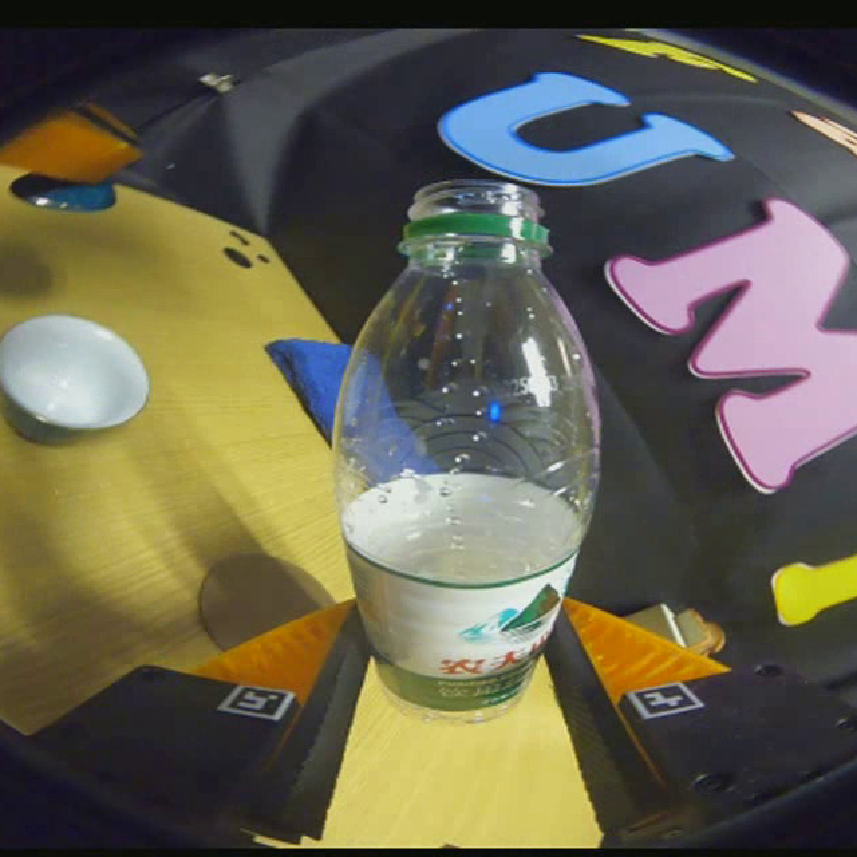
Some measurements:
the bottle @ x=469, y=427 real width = 6.0 cm
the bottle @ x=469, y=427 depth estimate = 8.5 cm
